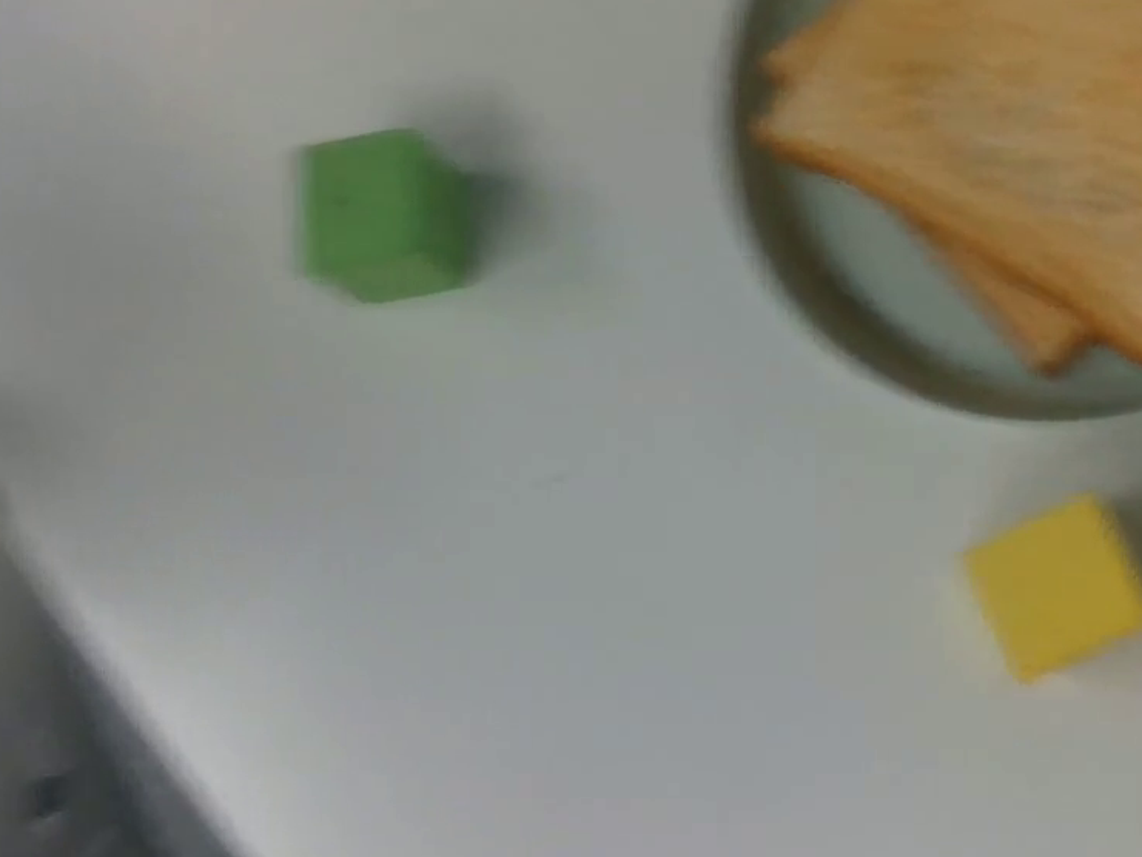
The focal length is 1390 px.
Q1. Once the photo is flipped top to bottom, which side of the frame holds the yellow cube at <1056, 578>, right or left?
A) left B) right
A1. B) right

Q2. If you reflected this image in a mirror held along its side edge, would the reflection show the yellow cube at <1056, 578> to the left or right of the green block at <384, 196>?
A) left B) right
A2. A) left

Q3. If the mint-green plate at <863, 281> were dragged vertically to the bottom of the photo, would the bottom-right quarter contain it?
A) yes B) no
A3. A) yes

